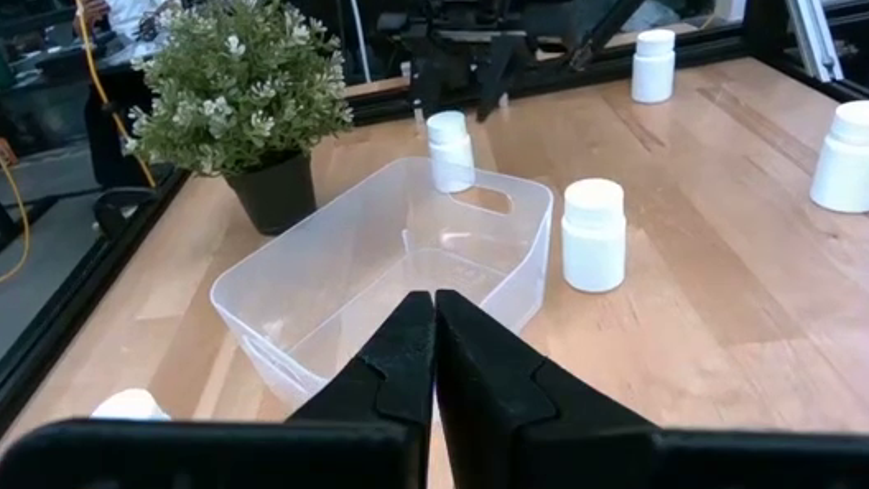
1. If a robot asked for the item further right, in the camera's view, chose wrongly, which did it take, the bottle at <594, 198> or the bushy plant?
the bushy plant
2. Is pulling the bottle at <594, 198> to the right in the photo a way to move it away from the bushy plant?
yes
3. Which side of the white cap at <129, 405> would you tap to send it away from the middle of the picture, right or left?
right
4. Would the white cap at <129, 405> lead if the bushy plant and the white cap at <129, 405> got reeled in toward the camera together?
yes
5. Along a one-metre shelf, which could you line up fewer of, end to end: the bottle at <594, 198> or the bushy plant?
the bushy plant
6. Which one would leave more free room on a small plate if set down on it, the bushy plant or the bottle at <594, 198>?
the bottle
